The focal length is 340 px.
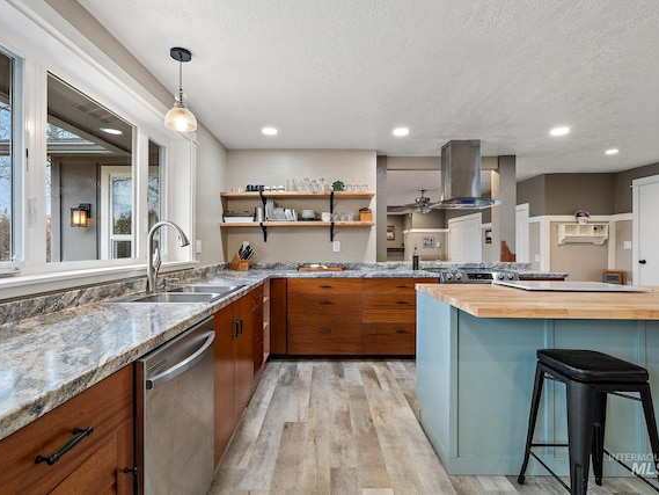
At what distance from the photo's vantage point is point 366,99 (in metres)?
2.70

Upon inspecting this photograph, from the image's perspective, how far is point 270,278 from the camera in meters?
3.35

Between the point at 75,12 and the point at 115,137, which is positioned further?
the point at 115,137

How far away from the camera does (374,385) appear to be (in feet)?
9.16

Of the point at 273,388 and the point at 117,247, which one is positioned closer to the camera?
the point at 117,247

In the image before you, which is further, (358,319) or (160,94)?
(358,319)

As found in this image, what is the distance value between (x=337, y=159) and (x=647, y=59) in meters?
2.68

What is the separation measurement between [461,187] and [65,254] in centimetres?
360

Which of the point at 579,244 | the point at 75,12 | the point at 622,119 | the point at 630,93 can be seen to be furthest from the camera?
the point at 579,244

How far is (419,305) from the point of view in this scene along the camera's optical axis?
2219mm

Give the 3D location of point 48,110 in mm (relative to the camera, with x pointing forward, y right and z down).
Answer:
(1648, -1378, -668)

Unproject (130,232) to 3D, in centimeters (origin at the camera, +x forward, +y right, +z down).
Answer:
(236, -139, -10)

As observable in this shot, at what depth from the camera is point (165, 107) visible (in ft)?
8.09

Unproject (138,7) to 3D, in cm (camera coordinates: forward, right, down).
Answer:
(165, -93, -117)

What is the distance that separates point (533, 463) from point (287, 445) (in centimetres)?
126

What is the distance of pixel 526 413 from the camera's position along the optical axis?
1.69 meters

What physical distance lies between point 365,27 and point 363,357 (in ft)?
9.27

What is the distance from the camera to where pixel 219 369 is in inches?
64.8

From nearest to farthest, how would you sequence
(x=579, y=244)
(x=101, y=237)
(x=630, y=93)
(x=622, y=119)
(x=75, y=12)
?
1. (x=75, y=12)
2. (x=101, y=237)
3. (x=630, y=93)
4. (x=622, y=119)
5. (x=579, y=244)

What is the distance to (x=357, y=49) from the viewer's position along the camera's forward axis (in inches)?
79.8

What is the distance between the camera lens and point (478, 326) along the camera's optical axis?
1694 millimetres

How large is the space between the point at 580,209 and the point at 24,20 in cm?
666

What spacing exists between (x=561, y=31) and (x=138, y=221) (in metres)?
2.84
